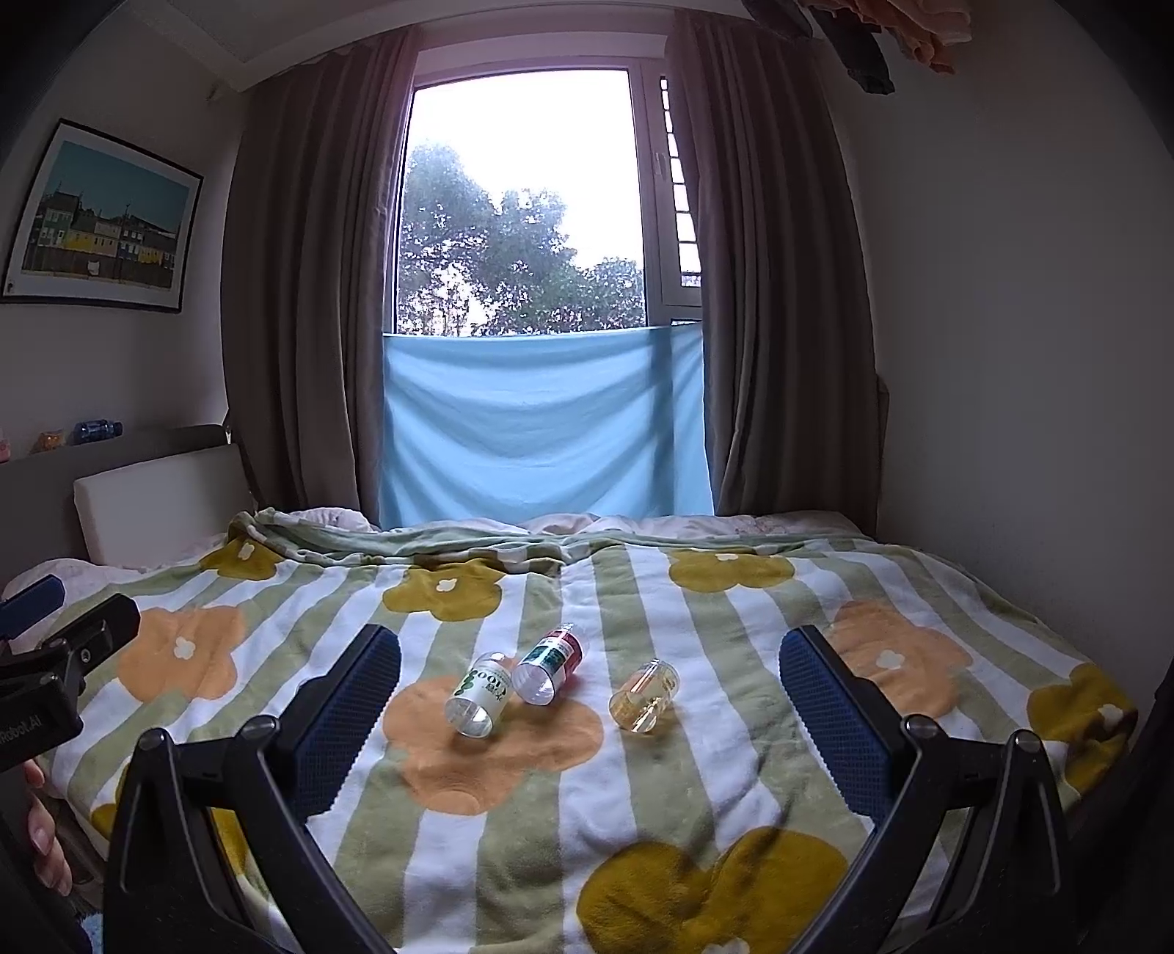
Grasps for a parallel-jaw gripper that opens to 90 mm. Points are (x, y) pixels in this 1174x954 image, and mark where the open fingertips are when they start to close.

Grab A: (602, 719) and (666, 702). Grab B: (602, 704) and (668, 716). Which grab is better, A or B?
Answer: B

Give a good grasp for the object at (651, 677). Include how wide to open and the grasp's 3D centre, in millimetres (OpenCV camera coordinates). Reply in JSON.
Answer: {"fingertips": [[605, 698], [674, 716]], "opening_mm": 86, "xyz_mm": [58, 239, 481]}

